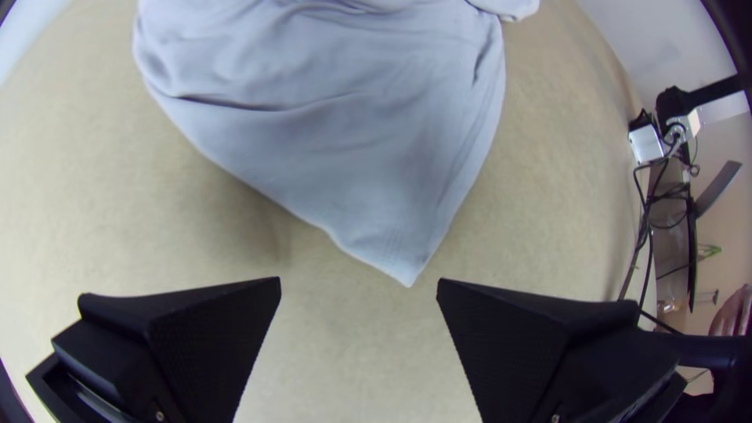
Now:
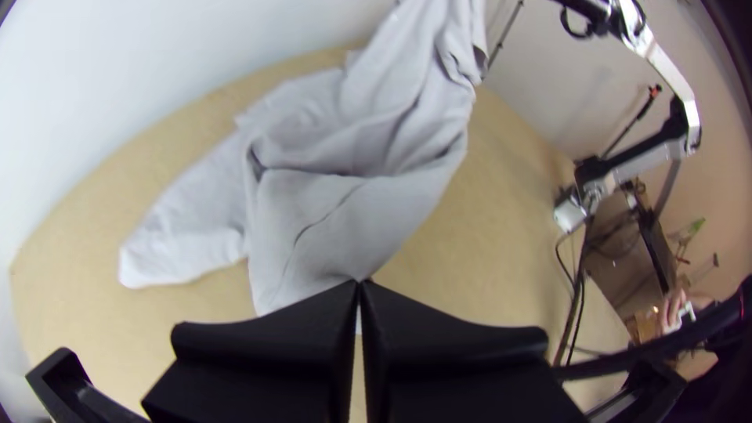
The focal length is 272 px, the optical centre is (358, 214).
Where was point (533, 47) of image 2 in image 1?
out of view
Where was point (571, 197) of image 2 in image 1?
[649, 127]
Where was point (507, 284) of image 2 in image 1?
[588, 188]
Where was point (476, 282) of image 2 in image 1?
[557, 164]
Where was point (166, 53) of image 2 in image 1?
out of view
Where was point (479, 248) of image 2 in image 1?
[561, 122]
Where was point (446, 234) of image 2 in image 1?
[523, 82]
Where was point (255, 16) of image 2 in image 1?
out of view
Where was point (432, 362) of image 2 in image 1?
on the gripper
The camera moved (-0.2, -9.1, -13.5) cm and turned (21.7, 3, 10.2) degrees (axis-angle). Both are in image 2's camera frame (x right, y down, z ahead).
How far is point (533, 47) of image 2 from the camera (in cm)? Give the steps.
Match in image 1: out of view, so can't triangulate
Estimated depth ≈ 111.8 cm
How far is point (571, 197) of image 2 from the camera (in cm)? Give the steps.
Match in image 1: (649, 127)
Lens distortion: too large to triangulate
Estimated depth ≈ 41.4 cm
